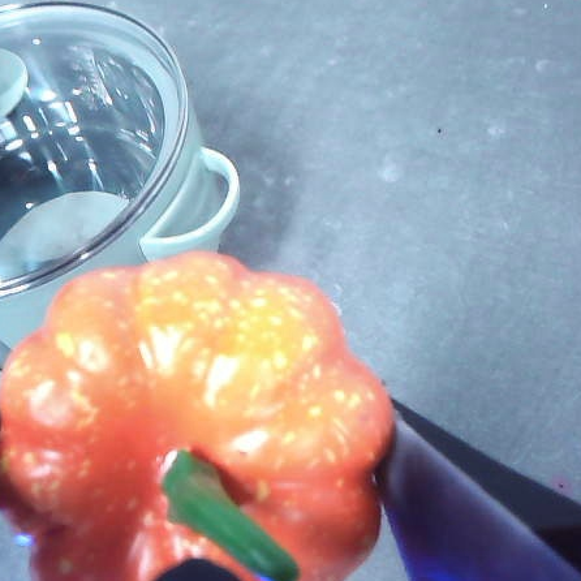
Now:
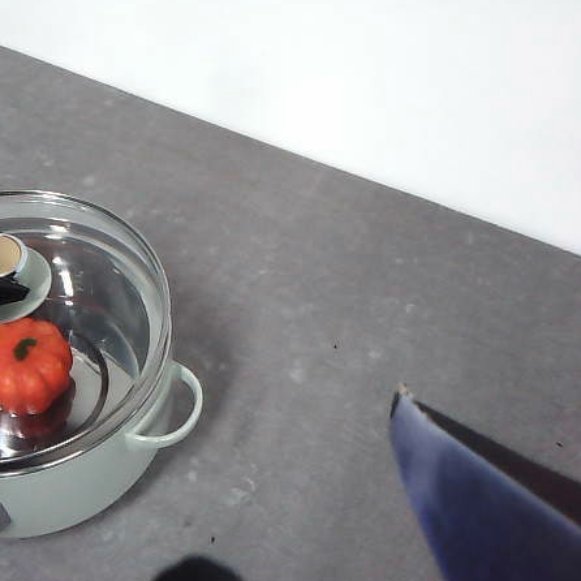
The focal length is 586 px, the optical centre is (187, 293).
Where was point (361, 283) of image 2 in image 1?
[469, 48]
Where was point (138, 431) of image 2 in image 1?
[156, 234]
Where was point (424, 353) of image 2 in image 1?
[567, 117]
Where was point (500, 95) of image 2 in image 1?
out of view
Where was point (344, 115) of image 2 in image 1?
out of view
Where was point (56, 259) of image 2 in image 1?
[51, 67]
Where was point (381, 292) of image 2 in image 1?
[498, 53]
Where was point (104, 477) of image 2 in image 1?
hidden
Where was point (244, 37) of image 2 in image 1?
out of view
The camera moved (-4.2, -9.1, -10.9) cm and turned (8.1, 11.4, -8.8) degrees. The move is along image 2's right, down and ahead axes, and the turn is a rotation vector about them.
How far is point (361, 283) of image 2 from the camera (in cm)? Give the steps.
In image 1: (469, 48)
Lens distortion: small
Without the rotation = (469, 48) rotated by (-8.1, -11.4, 8.8) degrees = (352, 186)
Shift in y = 186 − 283 = -97 px
Pixels from centre = 186 − 293 = -107 px
Depth = (focal length × move down − pixels from centre × move ahead) / shift = (586 × (-9.1) − (-107) × (-10.9)) / (-97) = (-5332.6 − 1166.3) / (-97) = -6498.9 / (-97) = 67.0 cm
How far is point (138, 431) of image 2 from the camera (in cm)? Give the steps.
In image 1: (156, 234)
Lens distortion: small
Without the rotation = (156, 234) rotated by (-8.1, -11.4, 8.8) degrees = (40, 303)
Shift in y = 303 − 431 = -128 px
Pixels from centre = 303 − 293 = 10 px
Depth = (focal length × move down − pixels from centre × move ahead) / shift = (586 × (-9.1) − 10 × (-10.9)) / (-128) = (-5332.6 − (-109)) / (-128) = -5223.6 / (-128) = 40.8 cm
